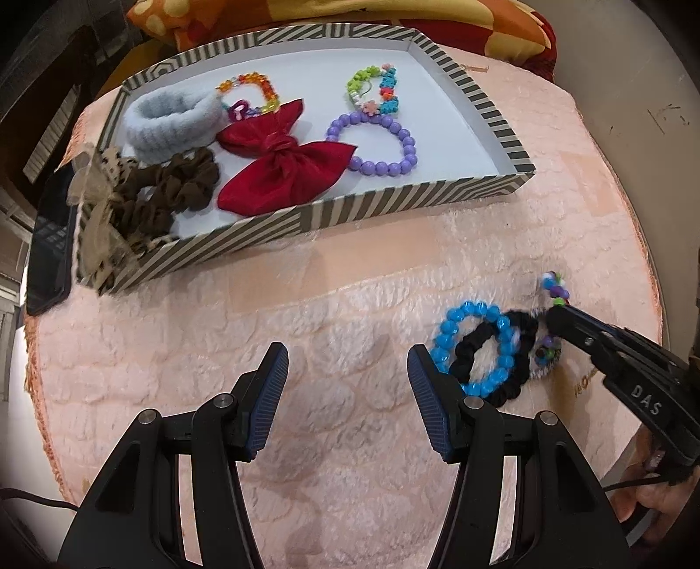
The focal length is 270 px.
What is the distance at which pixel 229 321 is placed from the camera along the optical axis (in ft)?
0.457

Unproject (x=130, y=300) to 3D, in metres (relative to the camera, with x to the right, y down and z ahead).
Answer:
(-0.139, 0.009, 0.132)

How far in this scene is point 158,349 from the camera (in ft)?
0.423

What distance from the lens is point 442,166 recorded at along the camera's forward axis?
0.603 feet

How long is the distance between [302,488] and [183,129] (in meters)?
0.231

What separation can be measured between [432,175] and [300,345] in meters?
0.149

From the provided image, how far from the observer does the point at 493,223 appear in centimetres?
18.0

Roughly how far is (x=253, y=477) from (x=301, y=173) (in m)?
0.175

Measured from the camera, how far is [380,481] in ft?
0.409

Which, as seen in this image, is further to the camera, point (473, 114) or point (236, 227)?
point (473, 114)

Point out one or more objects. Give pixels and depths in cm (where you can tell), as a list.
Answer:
- red bow (284, 162): 14.5 cm
- striped box (371, 206): 14.7 cm
- purple bracelet (378, 145)

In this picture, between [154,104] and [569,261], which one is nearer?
[154,104]

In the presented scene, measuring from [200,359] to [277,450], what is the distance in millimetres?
66

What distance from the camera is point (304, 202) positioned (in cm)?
14.6

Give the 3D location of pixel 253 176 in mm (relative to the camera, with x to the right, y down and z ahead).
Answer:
(-52, -62, 136)

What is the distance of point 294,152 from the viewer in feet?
0.490

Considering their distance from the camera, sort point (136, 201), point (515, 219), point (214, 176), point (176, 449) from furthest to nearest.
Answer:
point (515, 219) > point (214, 176) > point (136, 201) > point (176, 449)

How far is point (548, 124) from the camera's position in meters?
0.249
